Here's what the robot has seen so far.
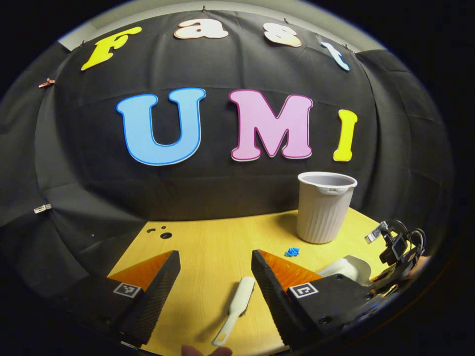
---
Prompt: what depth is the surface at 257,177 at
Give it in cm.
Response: 59.1 cm

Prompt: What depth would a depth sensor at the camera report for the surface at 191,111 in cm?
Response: 45.3 cm

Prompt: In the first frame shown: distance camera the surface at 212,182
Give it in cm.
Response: 56.5 cm

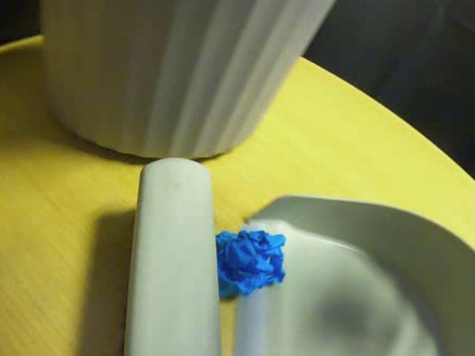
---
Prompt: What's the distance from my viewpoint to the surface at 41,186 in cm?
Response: 19.0 cm

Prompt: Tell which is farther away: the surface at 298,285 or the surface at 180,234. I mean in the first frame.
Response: the surface at 180,234

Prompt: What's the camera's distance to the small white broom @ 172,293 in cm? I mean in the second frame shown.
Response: 11.0 cm

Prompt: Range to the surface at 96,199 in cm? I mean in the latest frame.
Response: 19.7 cm

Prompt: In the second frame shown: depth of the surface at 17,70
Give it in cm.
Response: 27.8 cm

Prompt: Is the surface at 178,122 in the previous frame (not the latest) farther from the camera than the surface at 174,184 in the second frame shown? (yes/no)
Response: yes

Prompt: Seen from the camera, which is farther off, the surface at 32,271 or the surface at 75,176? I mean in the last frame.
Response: the surface at 75,176

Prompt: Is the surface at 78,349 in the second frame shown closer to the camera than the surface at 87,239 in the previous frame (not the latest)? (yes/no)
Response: yes

